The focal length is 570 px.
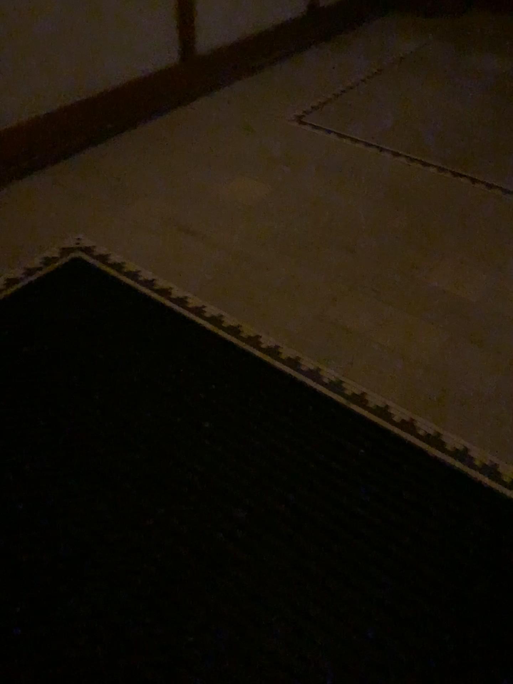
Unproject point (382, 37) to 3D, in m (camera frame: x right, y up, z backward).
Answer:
(0.94, 2.20, -4.21)

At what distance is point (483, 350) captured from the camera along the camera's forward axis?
6.15 feet

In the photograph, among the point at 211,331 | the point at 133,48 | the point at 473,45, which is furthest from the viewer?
the point at 473,45

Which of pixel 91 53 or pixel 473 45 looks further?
pixel 473 45

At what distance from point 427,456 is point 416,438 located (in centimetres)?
6

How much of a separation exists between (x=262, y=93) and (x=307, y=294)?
1860mm

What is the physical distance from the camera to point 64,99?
8.53ft

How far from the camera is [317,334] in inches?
74.3

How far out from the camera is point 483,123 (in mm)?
3201

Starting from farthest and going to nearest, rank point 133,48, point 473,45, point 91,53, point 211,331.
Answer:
1. point 473,45
2. point 133,48
3. point 91,53
4. point 211,331

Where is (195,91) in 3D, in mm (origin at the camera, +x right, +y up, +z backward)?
(-345, 1395, -3252)

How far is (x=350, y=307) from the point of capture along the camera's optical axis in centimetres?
200

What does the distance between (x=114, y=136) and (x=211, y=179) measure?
647mm

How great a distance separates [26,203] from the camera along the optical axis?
2.40 metres

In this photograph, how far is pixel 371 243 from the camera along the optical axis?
2.30 m

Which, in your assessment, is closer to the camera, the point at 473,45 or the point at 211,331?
the point at 211,331

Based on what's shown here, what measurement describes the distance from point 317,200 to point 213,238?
0.55m

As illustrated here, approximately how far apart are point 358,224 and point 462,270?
468 millimetres

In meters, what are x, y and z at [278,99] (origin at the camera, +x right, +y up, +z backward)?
(0.13, 1.38, -3.33)

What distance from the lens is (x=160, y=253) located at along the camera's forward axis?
7.11 ft

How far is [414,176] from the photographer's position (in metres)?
2.71

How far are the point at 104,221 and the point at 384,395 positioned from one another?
133 centimetres
